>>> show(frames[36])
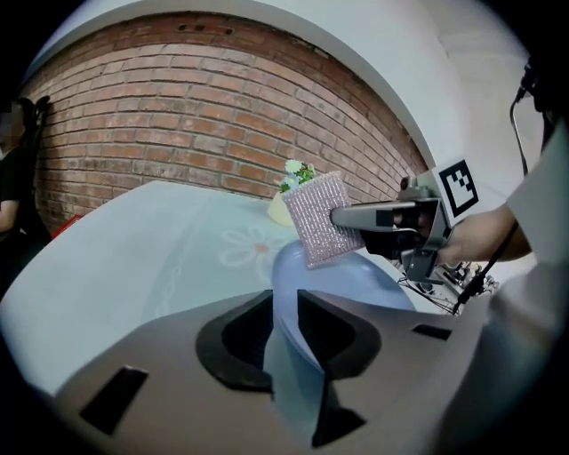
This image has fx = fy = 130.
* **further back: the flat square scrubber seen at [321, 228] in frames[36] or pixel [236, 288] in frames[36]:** The flat square scrubber seen at [321, 228] in frames[36].
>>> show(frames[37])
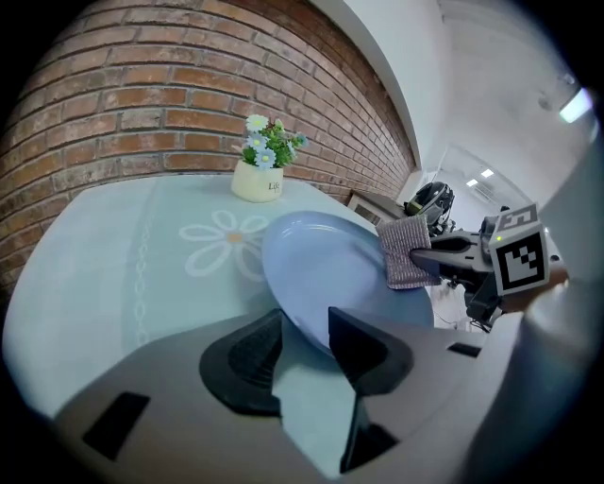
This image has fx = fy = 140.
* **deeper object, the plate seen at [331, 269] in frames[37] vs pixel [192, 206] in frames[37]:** Pixel [192, 206] in frames[37].
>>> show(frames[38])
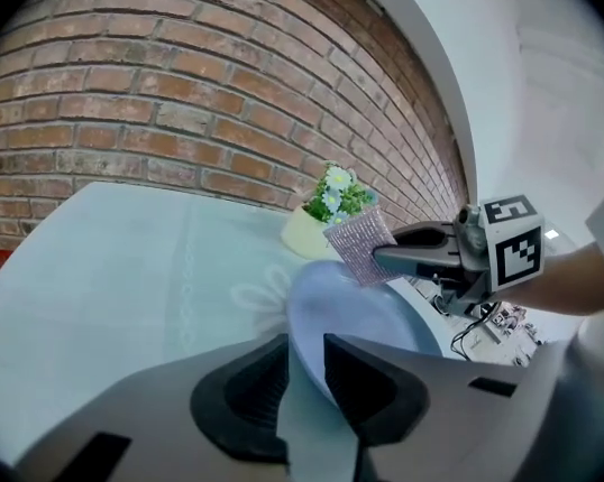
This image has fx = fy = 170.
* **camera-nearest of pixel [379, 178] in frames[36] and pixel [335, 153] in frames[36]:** Pixel [335, 153] in frames[36].
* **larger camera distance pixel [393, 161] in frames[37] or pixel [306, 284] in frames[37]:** Pixel [393, 161] in frames[37].
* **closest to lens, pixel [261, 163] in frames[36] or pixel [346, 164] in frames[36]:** Pixel [261, 163] in frames[36].
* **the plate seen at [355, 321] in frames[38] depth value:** 22.0cm.
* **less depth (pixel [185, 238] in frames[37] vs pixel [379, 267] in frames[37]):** Pixel [185, 238] in frames[37].
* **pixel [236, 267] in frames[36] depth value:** 18.0cm.
